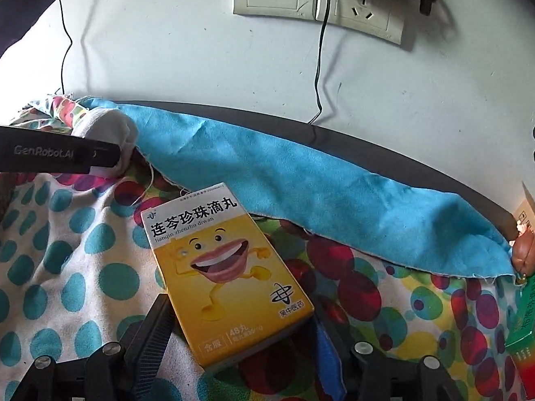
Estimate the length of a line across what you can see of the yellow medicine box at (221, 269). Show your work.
Actual span: about 4.9 cm
Endpoints: (169, 296), (270, 245)
Apparent span = sqrt((270 - 169)^2 + (296 - 245)^2) = 113 px
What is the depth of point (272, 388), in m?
0.10
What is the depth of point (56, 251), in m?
0.14
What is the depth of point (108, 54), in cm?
26.2
